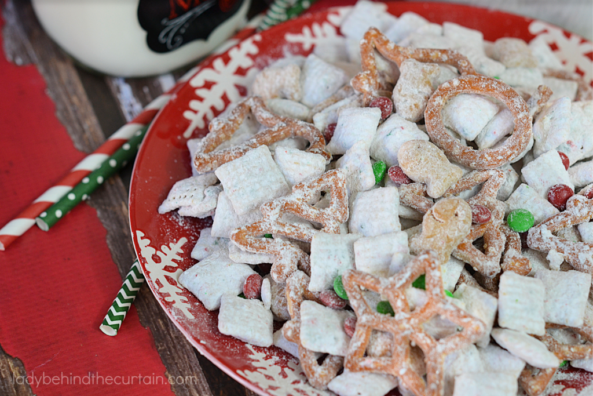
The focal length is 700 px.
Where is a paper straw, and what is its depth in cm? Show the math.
Position in the image: (92, 181)
Opposite edges: (40, 227), (147, 127)
Size in the image = sqrt((147 - 40)^2 + (227 - 127)^2) = 146 px
Physical size: about 5.8 cm
Distance from the camera = focal length * physical size / size in the image = 700 * 5.8 / 146 = 27.8 cm
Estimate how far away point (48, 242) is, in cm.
26.8
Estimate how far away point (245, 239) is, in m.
0.224
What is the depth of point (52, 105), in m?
0.309
